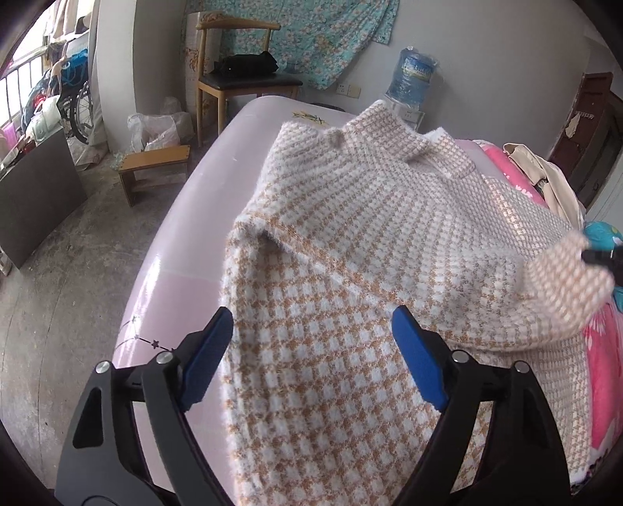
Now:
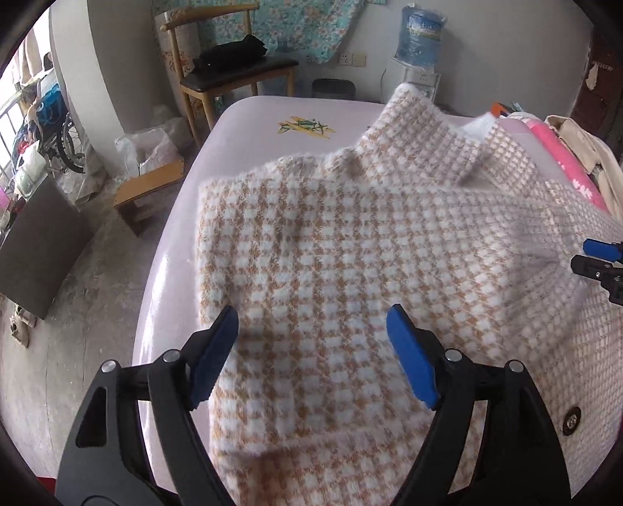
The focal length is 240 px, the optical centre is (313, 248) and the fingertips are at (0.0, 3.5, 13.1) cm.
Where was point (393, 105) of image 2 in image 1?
[369, 110]
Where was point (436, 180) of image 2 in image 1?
[390, 152]
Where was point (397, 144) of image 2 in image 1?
[368, 130]
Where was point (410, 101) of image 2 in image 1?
[381, 109]
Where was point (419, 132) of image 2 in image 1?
[383, 127]
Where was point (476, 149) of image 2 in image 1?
[422, 143]
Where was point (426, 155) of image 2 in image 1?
[386, 139]
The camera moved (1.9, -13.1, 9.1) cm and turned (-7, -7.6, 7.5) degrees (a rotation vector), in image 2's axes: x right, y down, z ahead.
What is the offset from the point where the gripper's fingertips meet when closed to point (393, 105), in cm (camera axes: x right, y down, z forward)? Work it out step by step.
In image 1: (369, 110)
Lens distortion: too large to triangulate
Depth by eye ~ 20.3 cm
Right of the camera ~ 8.1 cm
Down from the camera ~ -14.5 cm
Offset = (right, down, depth) - fingertips = (8.1, -14.5, 20.3) - (0.0, 3.5, 13.1) = (8.1, -18.0, 7.2) cm
If I closed now, would that point be between the fingertips? no
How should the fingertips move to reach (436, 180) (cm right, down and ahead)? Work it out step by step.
In image 1: (390, 152)
Lens distortion: too large to triangulate
Depth by eye ~ 19.4 cm
Right of the camera ~ 11.3 cm
Down from the camera ~ -6.2 cm
Offset = (right, down, depth) - fingertips = (11.3, -6.2, 19.4) - (0.0, 3.5, 13.1) = (11.3, -9.7, 6.3) cm
If I closed now, would that point be between the fingertips? no
